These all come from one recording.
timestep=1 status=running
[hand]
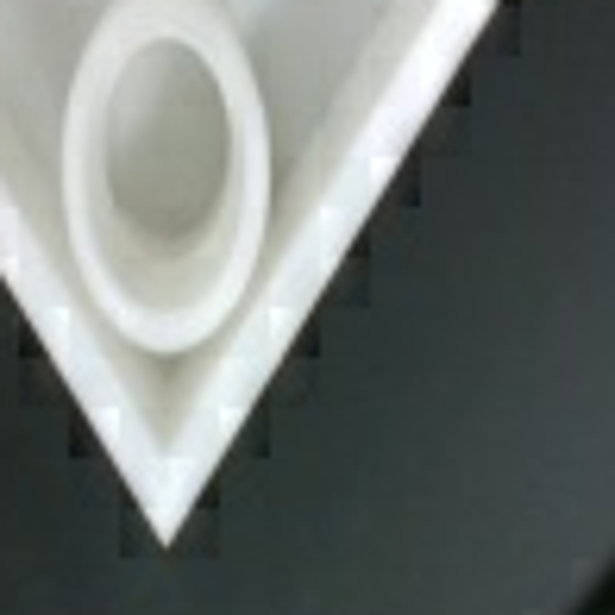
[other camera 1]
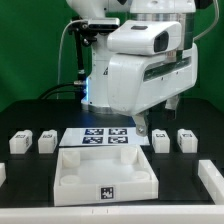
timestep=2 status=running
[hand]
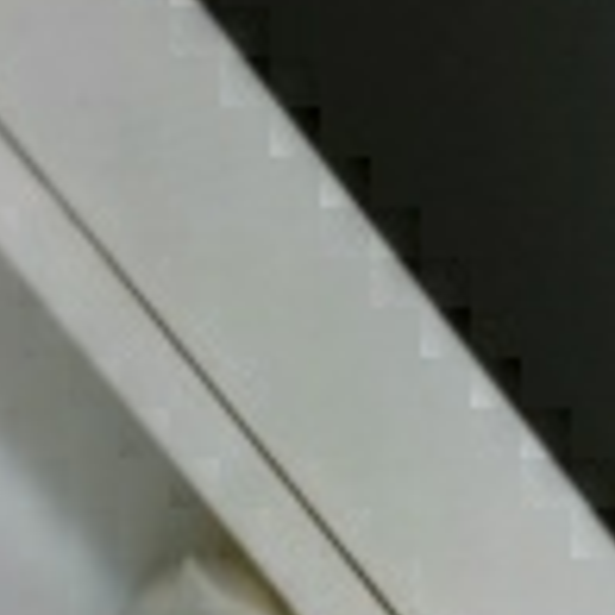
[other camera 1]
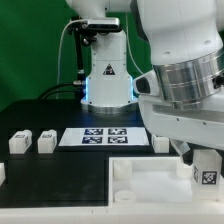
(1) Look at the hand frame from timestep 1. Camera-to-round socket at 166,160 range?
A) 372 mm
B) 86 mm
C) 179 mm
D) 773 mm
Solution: C
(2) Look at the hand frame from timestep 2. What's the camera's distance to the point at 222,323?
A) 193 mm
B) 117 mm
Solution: B
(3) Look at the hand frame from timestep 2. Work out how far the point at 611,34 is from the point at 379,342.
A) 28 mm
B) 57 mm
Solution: B
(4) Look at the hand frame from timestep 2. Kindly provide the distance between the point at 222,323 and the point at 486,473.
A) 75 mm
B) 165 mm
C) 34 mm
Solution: C
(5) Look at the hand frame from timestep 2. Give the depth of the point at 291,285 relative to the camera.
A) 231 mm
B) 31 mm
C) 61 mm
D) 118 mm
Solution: D
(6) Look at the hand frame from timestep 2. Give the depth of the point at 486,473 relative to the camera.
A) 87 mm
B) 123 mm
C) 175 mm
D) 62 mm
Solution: B
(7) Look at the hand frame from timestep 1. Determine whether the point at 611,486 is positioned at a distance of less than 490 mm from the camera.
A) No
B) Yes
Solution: B
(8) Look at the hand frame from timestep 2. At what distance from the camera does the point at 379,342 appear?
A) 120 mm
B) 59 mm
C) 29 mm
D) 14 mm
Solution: A
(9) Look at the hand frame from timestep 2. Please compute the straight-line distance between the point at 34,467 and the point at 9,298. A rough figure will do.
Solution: 14 mm.
